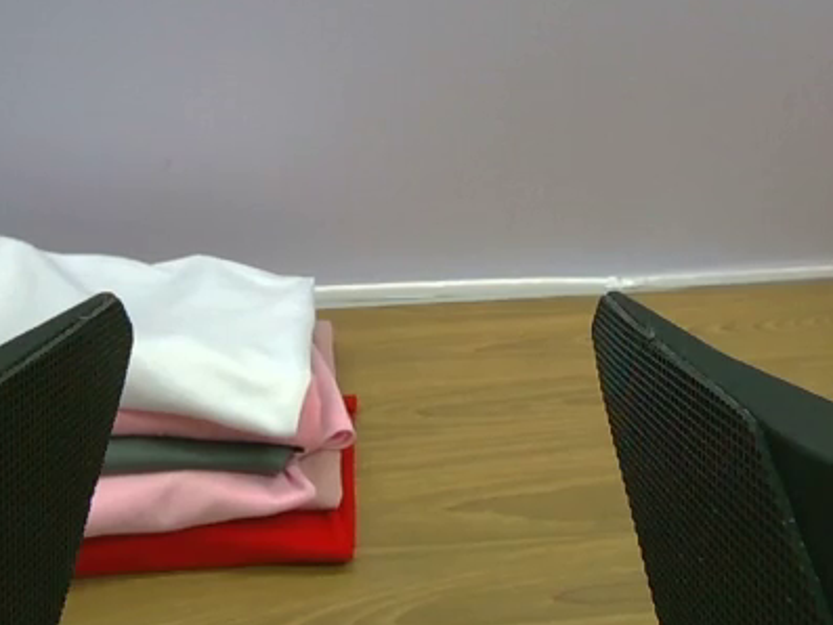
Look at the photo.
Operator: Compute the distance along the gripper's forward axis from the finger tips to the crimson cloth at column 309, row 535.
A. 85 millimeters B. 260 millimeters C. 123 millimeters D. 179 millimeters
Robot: A
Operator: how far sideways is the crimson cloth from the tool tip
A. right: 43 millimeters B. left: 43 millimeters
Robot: B
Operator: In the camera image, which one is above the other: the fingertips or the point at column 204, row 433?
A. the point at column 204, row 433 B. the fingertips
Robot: B
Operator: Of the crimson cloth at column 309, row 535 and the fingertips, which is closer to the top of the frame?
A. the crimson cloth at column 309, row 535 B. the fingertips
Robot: B
